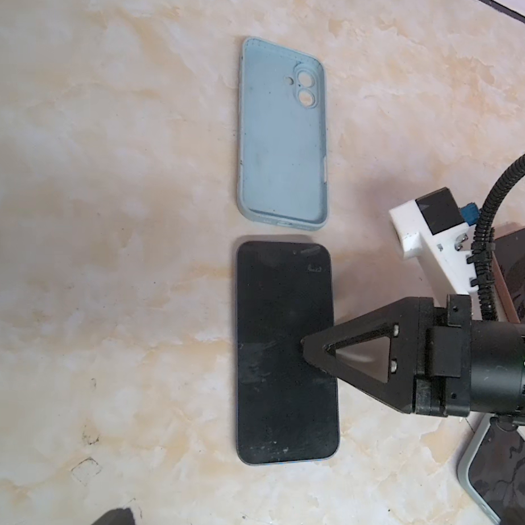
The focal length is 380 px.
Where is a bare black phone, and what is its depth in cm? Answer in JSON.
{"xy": [288, 396], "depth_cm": 26.9}
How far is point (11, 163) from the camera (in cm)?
23.4
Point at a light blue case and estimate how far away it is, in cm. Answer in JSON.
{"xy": [284, 133], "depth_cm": 31.8}
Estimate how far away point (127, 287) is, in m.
0.25
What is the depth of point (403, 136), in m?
0.38
